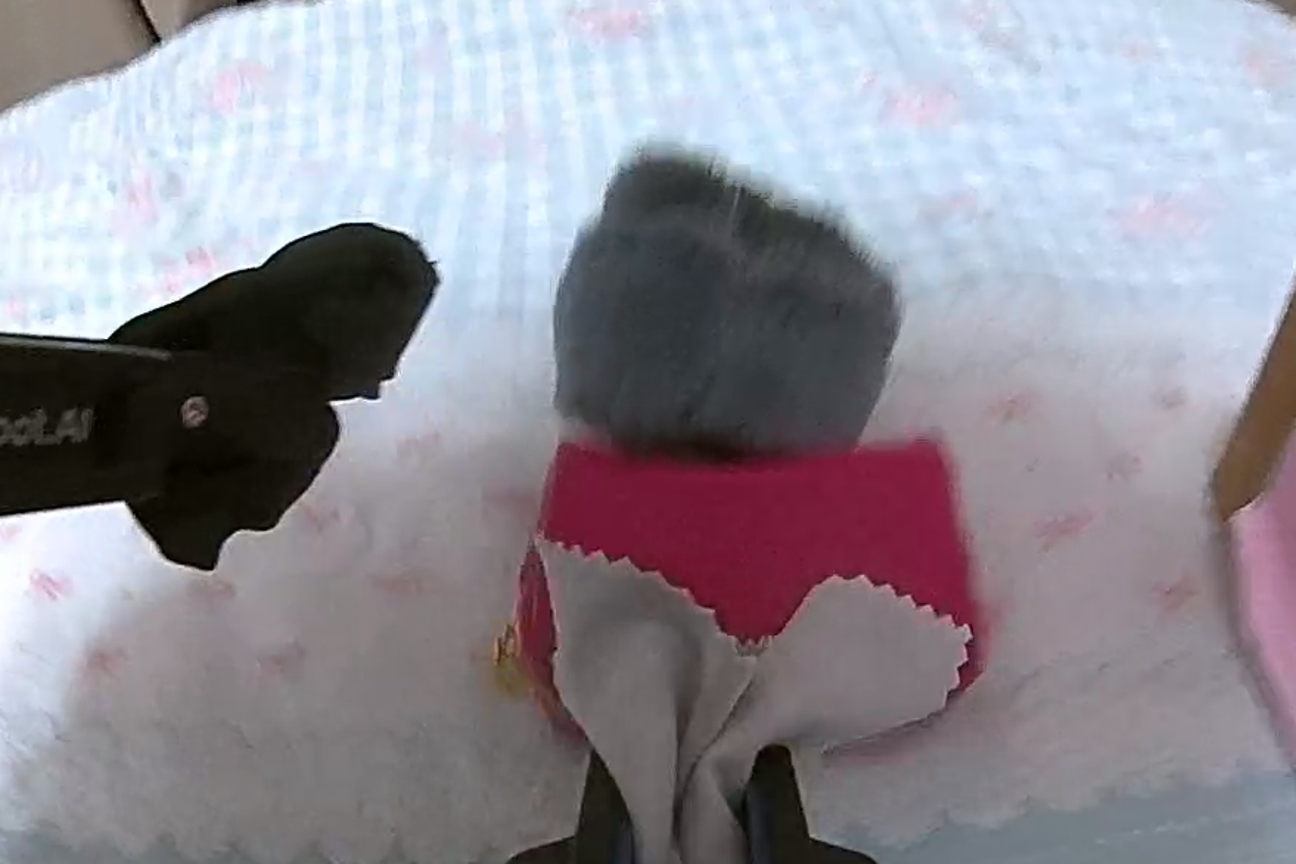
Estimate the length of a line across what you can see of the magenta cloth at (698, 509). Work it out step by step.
Real size ≈ 9.6 cm
Edge pixels: (547, 476), (971, 571)
Size in the image = √((971 − 547)² + (571 − 476)²) = 435 px
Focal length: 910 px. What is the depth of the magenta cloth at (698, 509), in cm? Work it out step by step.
Distance = focal length × real size ÷ size in the image = 910 × 9.6 ÷ 435 = 20.1 cm
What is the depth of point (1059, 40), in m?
0.421
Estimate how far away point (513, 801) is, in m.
0.197
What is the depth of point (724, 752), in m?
0.105
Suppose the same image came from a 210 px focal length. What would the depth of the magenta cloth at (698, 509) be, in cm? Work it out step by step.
Distance = focal length × real size ÷ size in the image = 210 × 9.6 ÷ 435 = 4.6 cm
